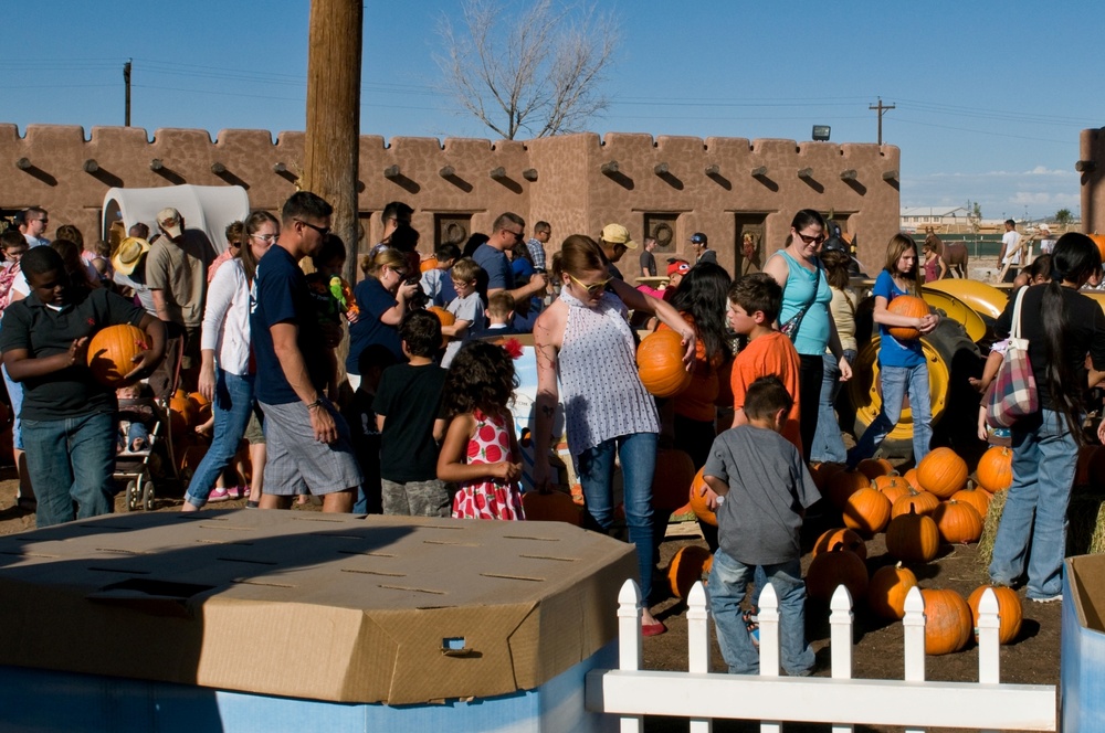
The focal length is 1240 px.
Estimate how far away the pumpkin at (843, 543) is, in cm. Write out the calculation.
Endpoints: (812, 550), (867, 552)
Physical span ≈ 29.0 cm
Span in pixels = √((867 − 812)² + (552 − 550)²) = 55 px
Depth = focal length × physical span ÷ span in pixels = 1240 × 29.0 ÷ 55 = 653.8 cm
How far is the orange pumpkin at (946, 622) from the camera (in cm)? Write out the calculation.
Endpoints: (946, 589), (946, 654)
Physical span ≈ 28.5 cm
Span in pixels = 654 − 589 = 65 px
Depth = focal length × physical span ÷ span in pixels = 1240 × 28.5 ÷ 65 = 543.7 cm
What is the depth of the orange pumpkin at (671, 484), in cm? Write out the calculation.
Endpoints: (677, 449), (669, 511)
Physical span ≈ 33.0 cm
Span in pixels = √((677 − 669)² + (511 − 449)²) = 63 px
Depth = focal length × physical span ÷ span in pixels = 1240 × 33.0 ÷ 63 = 649.5 cm
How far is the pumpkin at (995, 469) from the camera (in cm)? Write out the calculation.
Endpoints: (994, 445), (994, 493)
Physical span ≈ 31.1 cm
Span in pixels = 493 − 445 = 48 px
Depth = focal length × physical span ÷ span in pixels = 1240 × 31.1 ÷ 48 = 803.4 cm
